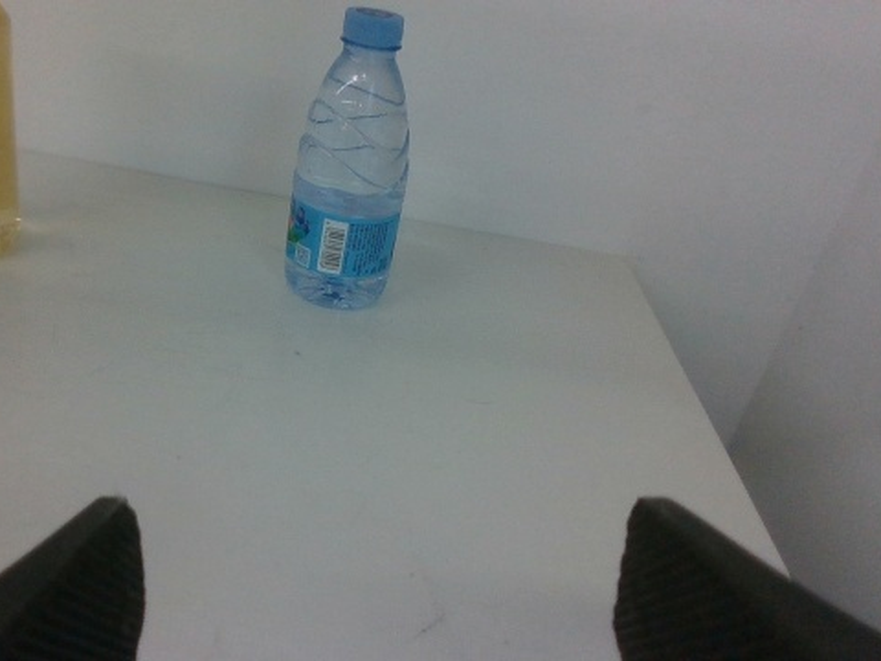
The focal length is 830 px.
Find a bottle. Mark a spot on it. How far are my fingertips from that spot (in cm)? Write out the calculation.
Where the fingertips would meet: pixel (389, 551), depth ≈ 11.9 cm
Bottle: pixel (353, 145), depth ≈ 44.6 cm
Forward = object depth − fingertip depth = 44.6 − 11.9 = 32.7 cm
Right of the fingertips ≈ -0.1 cm
Down from the fingertips ≈ -13.0 cm
Total distance = √(forward² + right² + down²) = √(32.7² + (-0.1)² + (-13.0)²) = 35.2 cm
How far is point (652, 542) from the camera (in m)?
0.107
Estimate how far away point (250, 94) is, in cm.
60.5
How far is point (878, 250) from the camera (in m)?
0.581
